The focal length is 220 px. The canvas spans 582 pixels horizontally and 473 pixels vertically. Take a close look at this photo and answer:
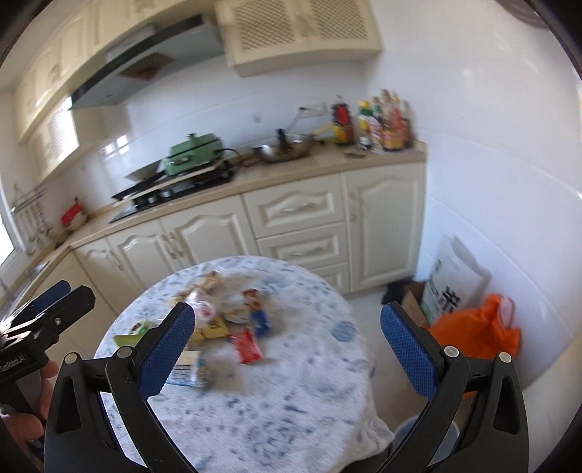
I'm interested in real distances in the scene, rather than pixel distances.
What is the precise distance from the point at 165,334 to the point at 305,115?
135.4 centimetres

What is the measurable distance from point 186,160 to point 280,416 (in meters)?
0.927

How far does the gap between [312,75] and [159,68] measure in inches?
35.15

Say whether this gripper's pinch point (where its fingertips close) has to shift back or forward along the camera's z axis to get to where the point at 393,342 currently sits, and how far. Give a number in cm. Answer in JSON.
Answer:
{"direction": "back", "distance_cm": 3.9}

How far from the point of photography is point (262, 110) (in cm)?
116.0

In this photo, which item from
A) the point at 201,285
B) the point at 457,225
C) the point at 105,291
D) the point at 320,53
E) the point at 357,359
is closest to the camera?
the point at 357,359

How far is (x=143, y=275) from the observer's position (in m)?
1.031

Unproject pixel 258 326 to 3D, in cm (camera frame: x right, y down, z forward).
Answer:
(-4.5, 13.9, 34.2)

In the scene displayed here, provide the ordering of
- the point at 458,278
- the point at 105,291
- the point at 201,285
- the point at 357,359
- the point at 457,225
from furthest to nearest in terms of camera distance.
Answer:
the point at 105,291, the point at 457,225, the point at 458,278, the point at 201,285, the point at 357,359

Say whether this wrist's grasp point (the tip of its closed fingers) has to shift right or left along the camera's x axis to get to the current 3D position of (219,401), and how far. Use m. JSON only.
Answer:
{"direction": "left", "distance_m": 0.093}

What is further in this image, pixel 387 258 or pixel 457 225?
pixel 387 258

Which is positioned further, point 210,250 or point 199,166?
point 210,250

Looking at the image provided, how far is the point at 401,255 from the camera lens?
1.063m

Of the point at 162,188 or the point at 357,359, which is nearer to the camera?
the point at 357,359

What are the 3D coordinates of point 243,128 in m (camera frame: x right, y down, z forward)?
(-0.252, -0.655, 1.208)

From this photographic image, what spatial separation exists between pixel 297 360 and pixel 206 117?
4.410ft

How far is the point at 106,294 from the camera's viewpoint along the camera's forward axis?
3.645 feet

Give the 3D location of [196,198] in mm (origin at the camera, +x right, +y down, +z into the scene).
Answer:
(-356, -165, 839)

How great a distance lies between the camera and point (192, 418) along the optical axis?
0.721 feet

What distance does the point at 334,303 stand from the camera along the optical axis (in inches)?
14.38

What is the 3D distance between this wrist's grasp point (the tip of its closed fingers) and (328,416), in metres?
0.199

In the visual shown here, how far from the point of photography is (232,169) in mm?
1075

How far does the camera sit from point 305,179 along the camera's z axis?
2.726 feet

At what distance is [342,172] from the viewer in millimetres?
823

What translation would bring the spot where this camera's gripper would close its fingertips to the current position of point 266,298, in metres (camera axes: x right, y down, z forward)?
(-0.037, 0.073, 0.281)

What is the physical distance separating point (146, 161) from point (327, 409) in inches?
63.13

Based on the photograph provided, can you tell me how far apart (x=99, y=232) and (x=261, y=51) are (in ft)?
3.915
